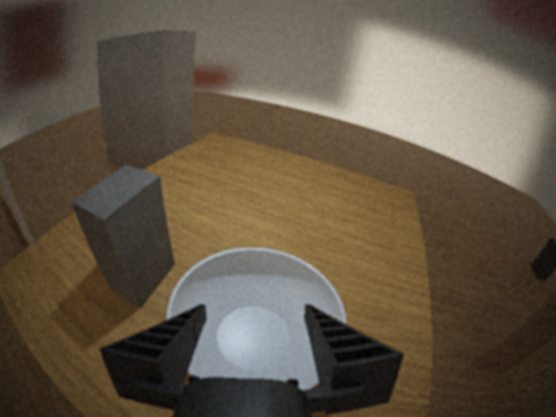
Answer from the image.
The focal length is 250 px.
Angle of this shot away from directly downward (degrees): 54
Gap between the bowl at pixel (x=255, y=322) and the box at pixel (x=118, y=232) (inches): 2.8
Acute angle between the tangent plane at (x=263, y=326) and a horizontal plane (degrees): 0
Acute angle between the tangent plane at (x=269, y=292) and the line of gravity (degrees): 53
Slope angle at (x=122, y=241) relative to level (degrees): 90
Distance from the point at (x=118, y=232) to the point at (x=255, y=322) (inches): 9.7
